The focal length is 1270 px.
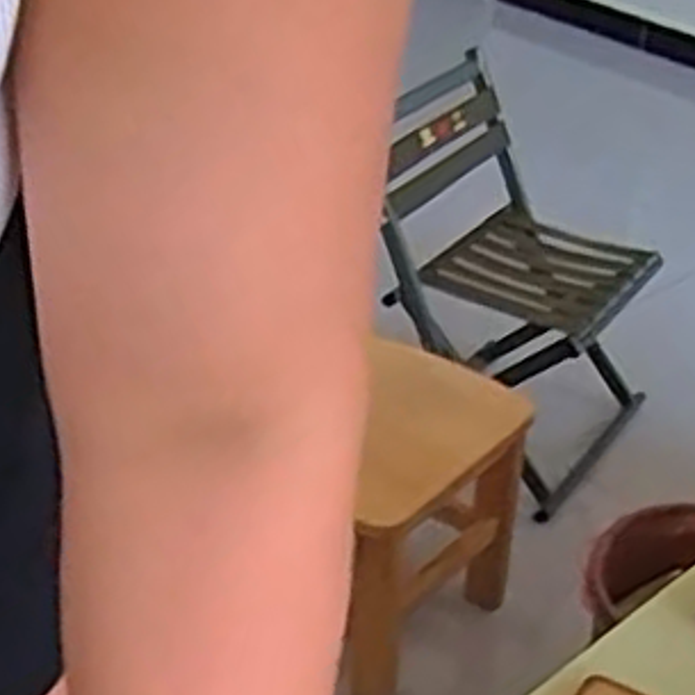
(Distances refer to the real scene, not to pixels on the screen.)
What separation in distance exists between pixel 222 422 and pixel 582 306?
1.370 m

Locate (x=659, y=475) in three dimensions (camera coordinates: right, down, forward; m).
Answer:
(0.444, 0.182, 1.765)

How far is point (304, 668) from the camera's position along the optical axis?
1.203 ft

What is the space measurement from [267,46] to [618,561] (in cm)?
97.3

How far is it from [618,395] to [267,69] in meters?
1.552

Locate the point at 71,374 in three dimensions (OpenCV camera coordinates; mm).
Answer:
(-77, 9, 368)

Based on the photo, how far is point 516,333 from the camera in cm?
174.5

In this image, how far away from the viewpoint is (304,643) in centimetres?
36.6

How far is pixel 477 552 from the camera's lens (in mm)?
1404

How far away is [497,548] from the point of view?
1.386 metres

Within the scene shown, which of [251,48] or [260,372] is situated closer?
[251,48]

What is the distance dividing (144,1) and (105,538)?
0.156 meters

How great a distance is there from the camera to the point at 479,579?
1.442m

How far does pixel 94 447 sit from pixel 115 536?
26 mm

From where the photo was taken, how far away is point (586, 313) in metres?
1.655

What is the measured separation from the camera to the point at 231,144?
305 mm

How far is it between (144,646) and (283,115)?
0.154m

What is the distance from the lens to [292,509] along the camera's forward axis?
1.182 feet

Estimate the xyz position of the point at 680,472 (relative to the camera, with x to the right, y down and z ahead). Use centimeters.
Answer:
(46.8, 17.6, 174.0)
